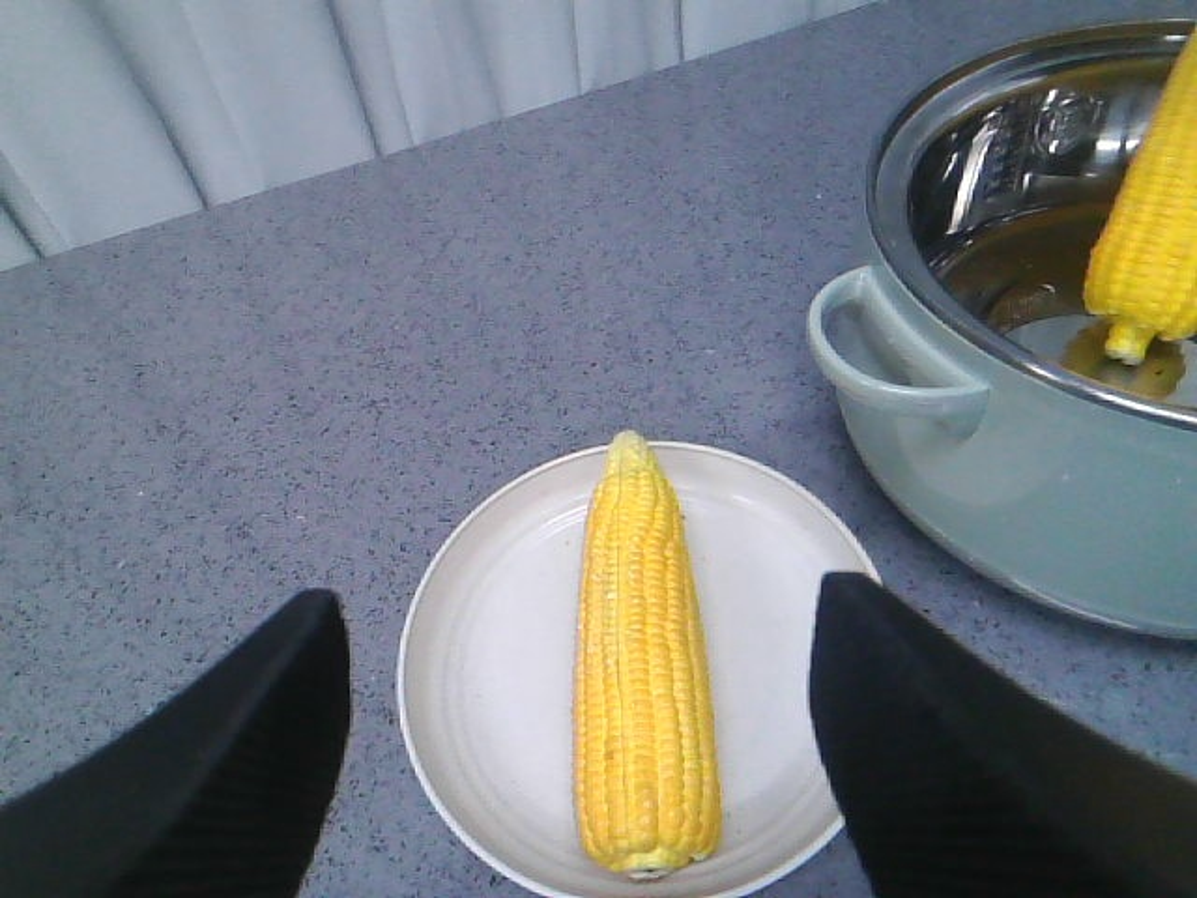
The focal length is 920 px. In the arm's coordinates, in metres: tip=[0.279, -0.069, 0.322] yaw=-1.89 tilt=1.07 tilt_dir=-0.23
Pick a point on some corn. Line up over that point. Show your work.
Corn: at (646, 775)
Where the gripper would land: below the image
Error right in the image ≈ -0.005 m
Error up in the image ≈ 0.049 m
Image right, in the arm's axes = (cos(yaw), sin(yaw)) = (cos(-1.89), sin(-1.89)) = (-0.314, -0.949)
Image up, in the arm's axes = (-sin(yaw), cos(yaw)) = (0.949, -0.314)
Move = error right × image right + error up × image up = -0.005 × (-0.314, -0.949) + 0.049 × (0.949, -0.314) = (0.048, -0.011) m
Target = tip + move = (0.279, -0.069) + (0.048, -0.011) = (0.327, -0.080) m
Length of the move = √(0.048² + (-0.011)²) = 0.049 m
Already lined up (within 0.02 m)? 0.049 ≥ 0.02, so no
